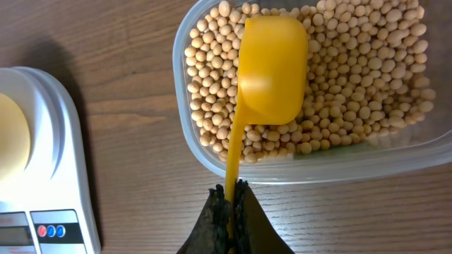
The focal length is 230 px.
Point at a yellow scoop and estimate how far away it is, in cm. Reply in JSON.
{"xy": [273, 48], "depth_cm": 11.8}
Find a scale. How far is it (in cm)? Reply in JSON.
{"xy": [47, 224], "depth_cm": 24.7}
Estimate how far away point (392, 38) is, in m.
0.137
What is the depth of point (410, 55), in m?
0.137
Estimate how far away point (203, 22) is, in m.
0.138
